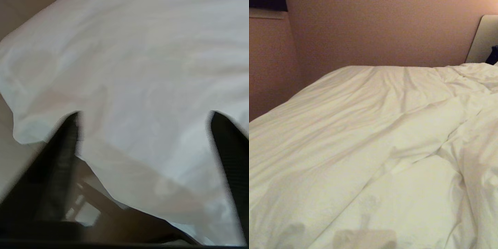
ok so pixel (212, 195) and pixel (211, 11), which one is further away from the camera in this shot
Reply in plain English.
I think pixel (211, 11).
What depth would a depth sensor at the camera report for pixel (119, 80)? Reply in plain English.
Around 14.2 inches.
Of the two, pixel (136, 222) and the duvet near (163, 69), which one is farther back? Reply in plain English.
Pixel (136, 222) is farther.
How far back from the lens is pixel (20, 53)? Reply in plain English.
It's 16.5 inches away.
